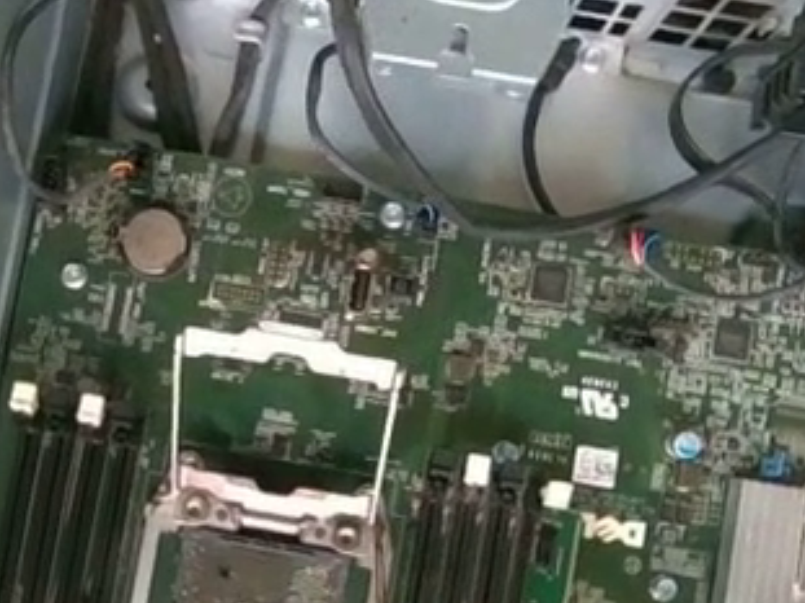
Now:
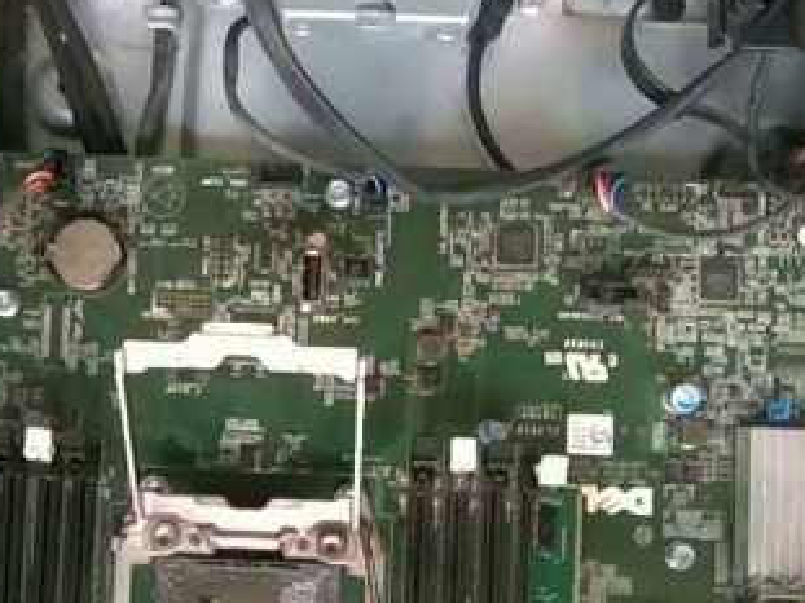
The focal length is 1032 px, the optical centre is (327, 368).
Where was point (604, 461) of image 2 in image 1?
[605, 493]
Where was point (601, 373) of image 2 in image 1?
[612, 412]
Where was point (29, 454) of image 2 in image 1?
[81, 417]
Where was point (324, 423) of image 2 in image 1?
[353, 424]
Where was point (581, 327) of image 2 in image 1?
[599, 367]
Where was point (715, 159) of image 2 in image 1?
[744, 228]
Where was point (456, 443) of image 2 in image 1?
[472, 459]
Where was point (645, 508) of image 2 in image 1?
[637, 540]
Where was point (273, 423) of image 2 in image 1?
[305, 418]
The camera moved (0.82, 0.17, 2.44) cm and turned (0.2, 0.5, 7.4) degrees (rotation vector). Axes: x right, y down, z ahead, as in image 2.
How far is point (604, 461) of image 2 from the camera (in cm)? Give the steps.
In image 1: (605, 493)
Lens distortion: small
Without the rotation = (605, 493) rotated by (-0.2, -0.5, -7.4) degrees = (609, 460)
Shift in x = 609 - 604 = 5 px, too small to triangulate
Estimated depth: about 29.0 cm
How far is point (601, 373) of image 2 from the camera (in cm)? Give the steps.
In image 1: (612, 412)
Lens distortion: small
Without the rotation = (612, 412) rotated by (-0.2, -0.5, -7.4) degrees = (606, 379)
Shift in y = 379 - 373 = 6 px, too small to triangulate
Estimated depth: about 29.1 cm
